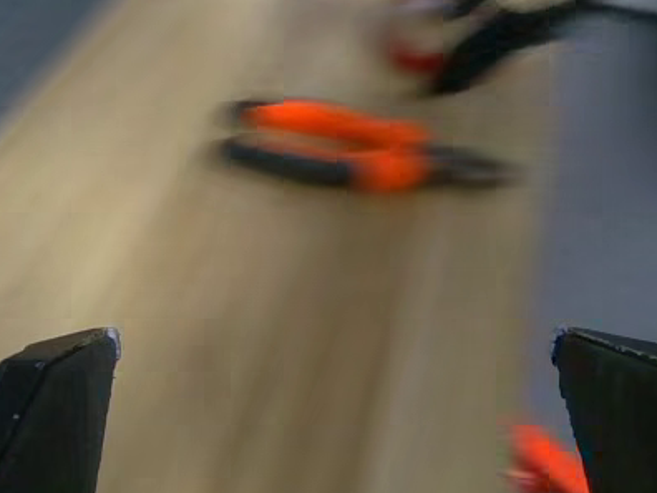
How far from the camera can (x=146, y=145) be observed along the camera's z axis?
0.32 m

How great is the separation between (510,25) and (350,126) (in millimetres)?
110

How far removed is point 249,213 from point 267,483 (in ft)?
0.41

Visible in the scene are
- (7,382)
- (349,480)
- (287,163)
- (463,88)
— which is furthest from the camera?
(463,88)

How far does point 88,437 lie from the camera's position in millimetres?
85

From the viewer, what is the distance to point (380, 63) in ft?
1.26

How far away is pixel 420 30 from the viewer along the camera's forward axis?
1.351 ft

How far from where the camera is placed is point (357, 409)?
0.787ft

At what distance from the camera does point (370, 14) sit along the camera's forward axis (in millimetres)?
420

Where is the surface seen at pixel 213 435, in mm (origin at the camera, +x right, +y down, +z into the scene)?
(-41, 68, 227)

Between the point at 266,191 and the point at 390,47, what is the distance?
14.3 centimetres

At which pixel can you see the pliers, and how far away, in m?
(359, 158), 0.320 m

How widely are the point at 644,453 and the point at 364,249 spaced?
0.21 m

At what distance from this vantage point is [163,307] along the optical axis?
10.25 inches

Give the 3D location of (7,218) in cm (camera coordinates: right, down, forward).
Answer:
(-14.3, -1.3, 28.3)

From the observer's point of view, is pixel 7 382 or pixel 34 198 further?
pixel 34 198

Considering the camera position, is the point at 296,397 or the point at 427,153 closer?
the point at 296,397

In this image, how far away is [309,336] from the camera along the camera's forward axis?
25.8 centimetres
